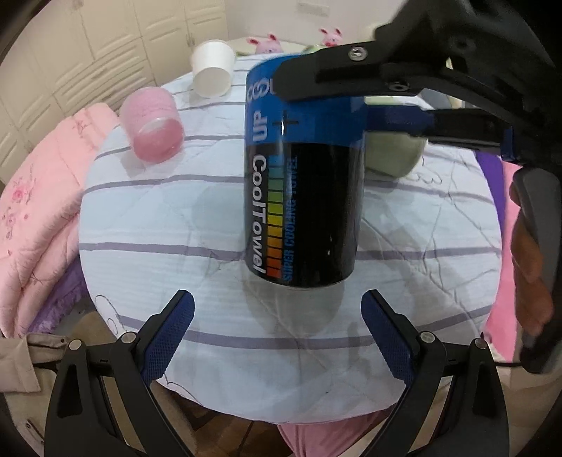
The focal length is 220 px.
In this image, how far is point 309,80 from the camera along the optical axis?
6.0 centimetres

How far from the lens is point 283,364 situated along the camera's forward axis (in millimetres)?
111

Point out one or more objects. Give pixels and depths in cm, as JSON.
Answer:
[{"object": "bench", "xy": [147, 246], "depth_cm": 14.8}, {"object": "white cup", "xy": [213, 67], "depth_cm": 20.1}, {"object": "pink cup", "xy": [155, 128], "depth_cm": 15.5}, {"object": "pale blue cloth", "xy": [246, 352], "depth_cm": 11.5}]

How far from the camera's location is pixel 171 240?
15.0 centimetres

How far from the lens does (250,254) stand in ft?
0.365

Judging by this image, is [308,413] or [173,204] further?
[173,204]

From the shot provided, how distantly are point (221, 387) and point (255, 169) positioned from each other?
0.413ft

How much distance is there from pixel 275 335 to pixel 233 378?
0.038m

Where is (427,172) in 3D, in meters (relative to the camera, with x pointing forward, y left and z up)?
(0.187, -0.164, 0.064)

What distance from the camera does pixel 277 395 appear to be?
102 millimetres

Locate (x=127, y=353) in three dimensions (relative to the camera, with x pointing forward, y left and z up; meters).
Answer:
(0.056, 0.055, -0.045)

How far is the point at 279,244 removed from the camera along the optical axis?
0.101m

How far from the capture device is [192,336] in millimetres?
118

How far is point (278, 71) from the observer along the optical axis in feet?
0.218

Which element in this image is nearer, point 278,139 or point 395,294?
point 278,139

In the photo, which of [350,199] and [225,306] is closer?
[350,199]

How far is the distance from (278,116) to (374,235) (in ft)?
0.370

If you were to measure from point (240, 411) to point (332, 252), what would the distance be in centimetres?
11.1
